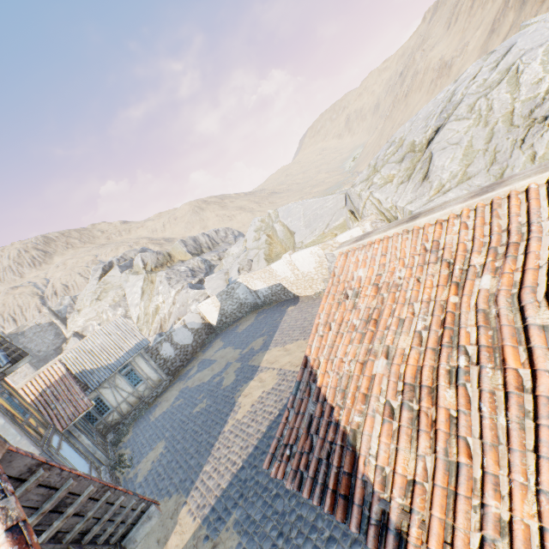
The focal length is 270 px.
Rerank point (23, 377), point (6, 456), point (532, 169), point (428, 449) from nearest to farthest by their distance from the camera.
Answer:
point (6, 456)
point (428, 449)
point (532, 169)
point (23, 377)

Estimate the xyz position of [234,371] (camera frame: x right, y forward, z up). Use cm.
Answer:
(-227, 1565, -550)

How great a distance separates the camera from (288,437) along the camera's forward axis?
4.10m

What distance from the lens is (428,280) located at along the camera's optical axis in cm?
376

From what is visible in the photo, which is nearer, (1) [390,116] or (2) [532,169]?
(2) [532,169]

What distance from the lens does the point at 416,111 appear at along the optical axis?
59562 millimetres

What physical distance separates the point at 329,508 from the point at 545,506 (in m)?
1.94

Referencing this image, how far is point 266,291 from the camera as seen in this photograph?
73.3 feet

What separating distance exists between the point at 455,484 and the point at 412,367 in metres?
1.14

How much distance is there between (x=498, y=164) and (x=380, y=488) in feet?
36.2

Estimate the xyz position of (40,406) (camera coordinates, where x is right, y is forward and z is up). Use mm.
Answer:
(-12035, 14133, -6779)

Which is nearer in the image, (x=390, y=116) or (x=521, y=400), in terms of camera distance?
(x=521, y=400)

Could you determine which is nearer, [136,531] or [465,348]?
[465,348]

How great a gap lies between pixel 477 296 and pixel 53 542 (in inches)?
217

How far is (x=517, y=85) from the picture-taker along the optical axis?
10.1 m

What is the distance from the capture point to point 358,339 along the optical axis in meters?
4.12

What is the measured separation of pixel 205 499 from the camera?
8.65 metres

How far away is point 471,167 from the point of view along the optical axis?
10062mm

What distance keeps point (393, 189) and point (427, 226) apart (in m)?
9.38

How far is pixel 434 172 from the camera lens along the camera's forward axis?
10.9m

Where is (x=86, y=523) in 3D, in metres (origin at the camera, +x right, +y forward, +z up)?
(-2.33, 3.39, -3.08)

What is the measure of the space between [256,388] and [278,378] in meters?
1.22

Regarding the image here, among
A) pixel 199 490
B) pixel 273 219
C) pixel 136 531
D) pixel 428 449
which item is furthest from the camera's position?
pixel 273 219
